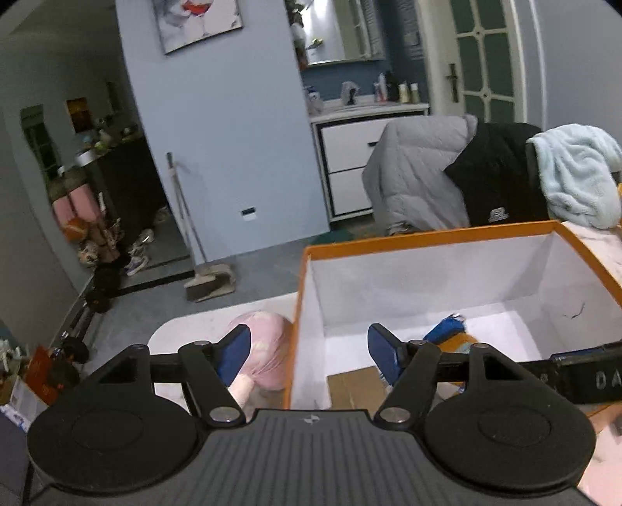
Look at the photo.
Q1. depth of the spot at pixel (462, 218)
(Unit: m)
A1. I'd say 0.716 meters.

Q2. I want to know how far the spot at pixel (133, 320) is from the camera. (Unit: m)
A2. The spot at pixel (133, 320) sits about 1.559 meters away.

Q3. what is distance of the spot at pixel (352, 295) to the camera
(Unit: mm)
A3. It's about 304 millimeters away.

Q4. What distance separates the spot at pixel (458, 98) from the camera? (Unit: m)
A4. Around 1.359 meters.

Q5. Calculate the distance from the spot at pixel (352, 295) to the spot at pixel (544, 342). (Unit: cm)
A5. 23.4 centimeters or so.

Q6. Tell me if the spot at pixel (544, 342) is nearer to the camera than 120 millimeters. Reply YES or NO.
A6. NO

